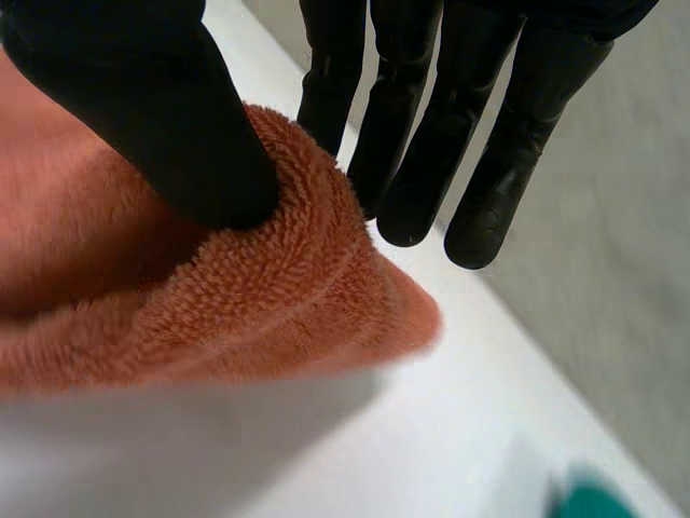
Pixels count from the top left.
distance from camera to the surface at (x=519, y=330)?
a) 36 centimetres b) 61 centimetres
b
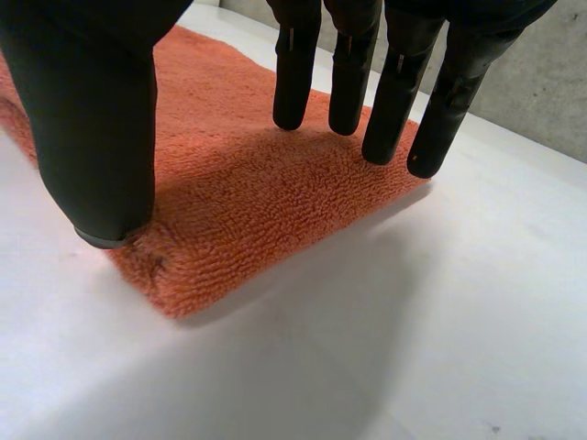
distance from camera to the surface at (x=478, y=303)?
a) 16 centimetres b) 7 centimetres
a
